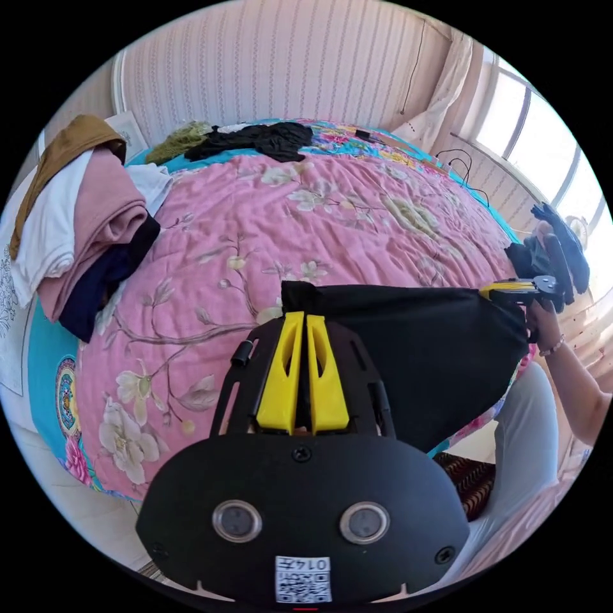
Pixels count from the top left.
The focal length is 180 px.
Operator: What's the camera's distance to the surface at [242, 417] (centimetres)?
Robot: I'd estimate 5.9 cm.
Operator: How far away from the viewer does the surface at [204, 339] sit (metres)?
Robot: That's 0.178 m.
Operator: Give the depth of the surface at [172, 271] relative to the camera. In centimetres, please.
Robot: Looks like 21.3 cm.
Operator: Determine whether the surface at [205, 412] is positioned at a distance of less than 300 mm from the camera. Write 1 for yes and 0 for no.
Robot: 1
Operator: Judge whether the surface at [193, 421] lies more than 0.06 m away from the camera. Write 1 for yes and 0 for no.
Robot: 1
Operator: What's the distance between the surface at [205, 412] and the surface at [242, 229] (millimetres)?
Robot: The distance is about 257 mm.
